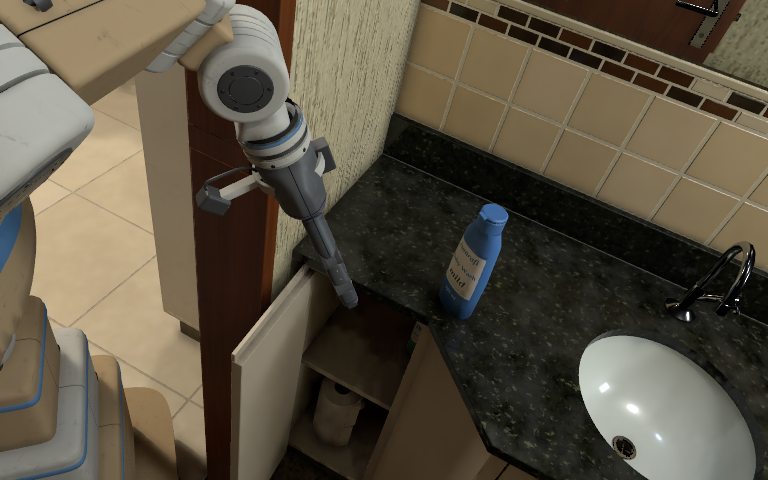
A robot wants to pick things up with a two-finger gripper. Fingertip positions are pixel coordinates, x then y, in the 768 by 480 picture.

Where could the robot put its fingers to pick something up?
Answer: [[466, 223], [507, 240]]

